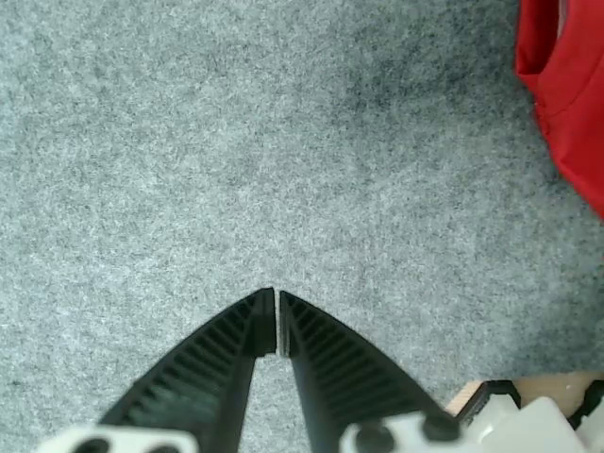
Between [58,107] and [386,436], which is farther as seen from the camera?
[58,107]

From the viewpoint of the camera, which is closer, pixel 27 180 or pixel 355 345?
pixel 355 345

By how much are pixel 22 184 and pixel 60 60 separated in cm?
6.9

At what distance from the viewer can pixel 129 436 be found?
75 mm

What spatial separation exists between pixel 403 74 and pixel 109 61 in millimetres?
137

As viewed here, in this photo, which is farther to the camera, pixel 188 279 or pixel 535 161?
pixel 188 279

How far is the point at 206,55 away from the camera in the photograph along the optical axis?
0.20 meters

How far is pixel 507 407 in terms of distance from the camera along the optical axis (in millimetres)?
224

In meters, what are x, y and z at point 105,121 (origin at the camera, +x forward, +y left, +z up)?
(0.211, 0.096, 0.052)

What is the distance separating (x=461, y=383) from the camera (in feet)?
0.74

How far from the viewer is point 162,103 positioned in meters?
0.20

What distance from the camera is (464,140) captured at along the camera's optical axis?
0.637 ft

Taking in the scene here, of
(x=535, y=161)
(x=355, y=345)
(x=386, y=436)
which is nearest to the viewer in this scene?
(x=386, y=436)

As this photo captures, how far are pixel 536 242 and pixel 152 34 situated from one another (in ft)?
0.67

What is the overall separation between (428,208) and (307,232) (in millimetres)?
60

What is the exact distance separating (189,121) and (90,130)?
52 millimetres

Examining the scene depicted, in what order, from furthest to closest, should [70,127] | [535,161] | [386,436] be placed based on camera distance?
[70,127] > [535,161] > [386,436]

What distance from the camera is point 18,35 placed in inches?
8.01

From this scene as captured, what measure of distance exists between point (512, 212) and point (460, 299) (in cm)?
4.9

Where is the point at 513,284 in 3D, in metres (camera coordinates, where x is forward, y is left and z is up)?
(0.210, -0.105, -0.028)

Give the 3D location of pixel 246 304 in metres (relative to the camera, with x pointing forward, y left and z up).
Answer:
(0.125, 0.016, -0.022)

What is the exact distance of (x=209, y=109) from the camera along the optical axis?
203 millimetres

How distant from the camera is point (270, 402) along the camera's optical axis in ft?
0.81
